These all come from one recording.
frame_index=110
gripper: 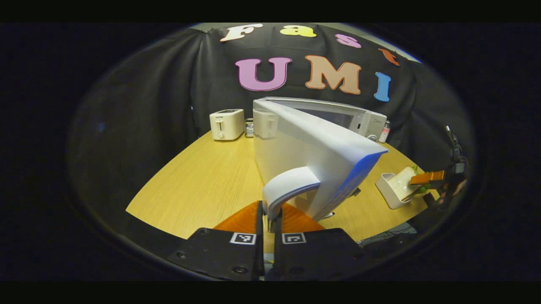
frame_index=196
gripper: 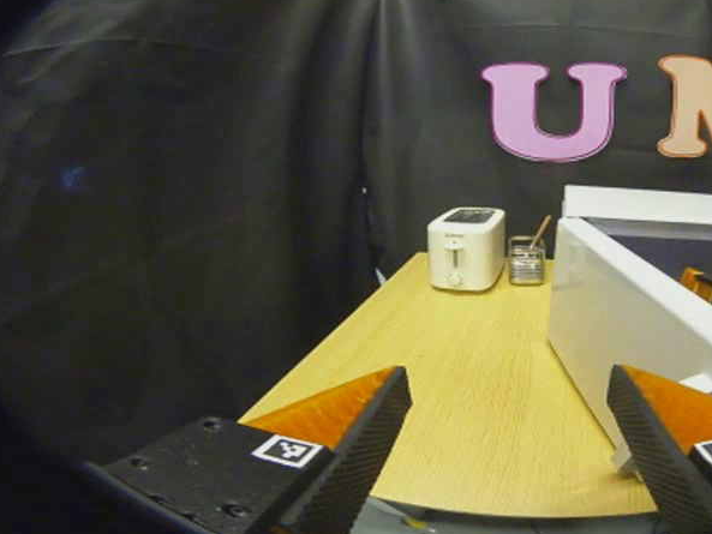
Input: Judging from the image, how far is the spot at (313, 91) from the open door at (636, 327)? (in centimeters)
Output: 76.9
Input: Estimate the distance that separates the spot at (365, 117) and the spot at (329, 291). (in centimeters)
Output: 48.0
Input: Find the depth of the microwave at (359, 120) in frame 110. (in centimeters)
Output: 33.3
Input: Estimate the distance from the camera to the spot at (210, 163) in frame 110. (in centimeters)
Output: 41.3
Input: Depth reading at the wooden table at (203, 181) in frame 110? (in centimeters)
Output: 32.8
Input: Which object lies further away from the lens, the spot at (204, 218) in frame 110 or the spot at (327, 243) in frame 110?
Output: spot at (204, 218) in frame 110
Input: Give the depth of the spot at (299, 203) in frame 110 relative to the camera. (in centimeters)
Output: 13.0
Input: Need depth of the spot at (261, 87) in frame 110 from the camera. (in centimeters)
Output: 65.1
